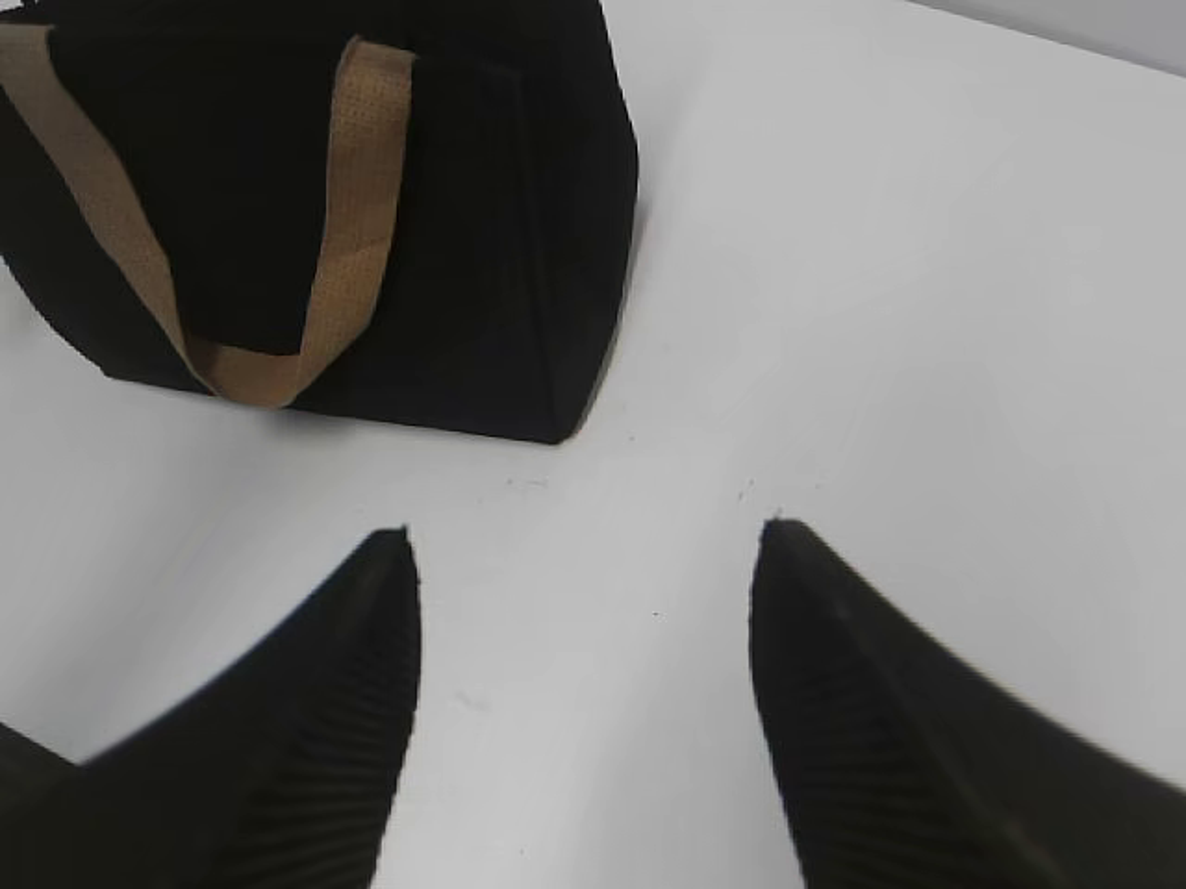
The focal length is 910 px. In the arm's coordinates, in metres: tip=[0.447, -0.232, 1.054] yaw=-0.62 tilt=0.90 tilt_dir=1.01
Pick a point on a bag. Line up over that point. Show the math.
Bag: at (371, 204)
Where the gripper would land: (623, 787)
Error right in the image: about -0.085 m
Error up in the image: about 0.188 m
Image right, in the arm's axes = (cos(yaw), sin(yaw)) = (cos(-0.62), sin(-0.62)) = (0.814, -0.581)
Image up, in the arm's axes = (-sin(yaw), cos(yaw)) = (0.581, 0.814)
Move = error right * image right + error up * image up = -0.085 * (0.814, -0.581) + 0.188 * (0.581, 0.814) = (0.040, 0.202) m
New position = tip + move = (0.447, -0.232) + (0.040, 0.202) = (0.487, -0.030) m
Length of the move = sqrt(0.040^2 + 0.202^2) = 0.206 m
Lined up before moving (within 0.02 m)? 0.206 >= 0.02, so no
